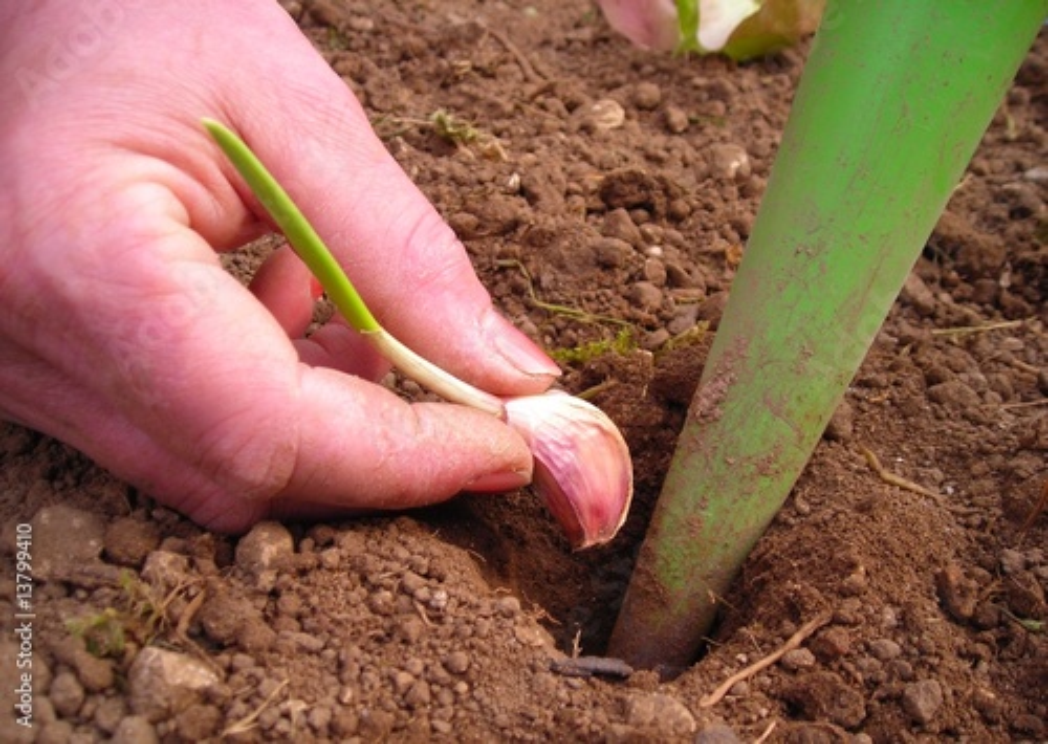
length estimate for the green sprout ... 6.4 cm
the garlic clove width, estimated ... 1.7 cm
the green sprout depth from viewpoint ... 27.6 cm
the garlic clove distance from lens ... 30.6 cm
